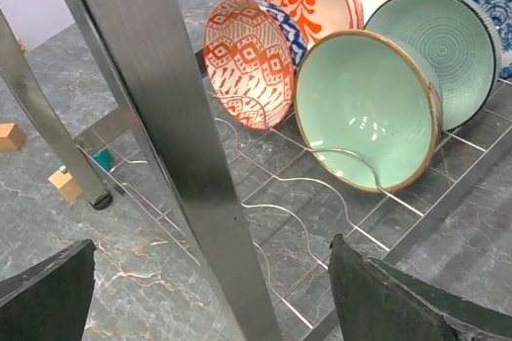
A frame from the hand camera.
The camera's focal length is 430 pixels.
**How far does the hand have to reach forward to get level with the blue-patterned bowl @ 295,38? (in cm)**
Approx. 23.2 cm

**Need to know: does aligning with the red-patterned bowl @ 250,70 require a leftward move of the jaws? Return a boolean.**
False

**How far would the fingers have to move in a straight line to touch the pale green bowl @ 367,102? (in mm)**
Approx. 223 mm

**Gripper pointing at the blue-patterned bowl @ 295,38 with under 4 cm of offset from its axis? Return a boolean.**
False

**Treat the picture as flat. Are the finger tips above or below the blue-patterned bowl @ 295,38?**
Below

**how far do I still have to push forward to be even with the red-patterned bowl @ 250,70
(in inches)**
Approx. 11.4 in

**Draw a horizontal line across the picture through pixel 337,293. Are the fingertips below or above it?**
Above

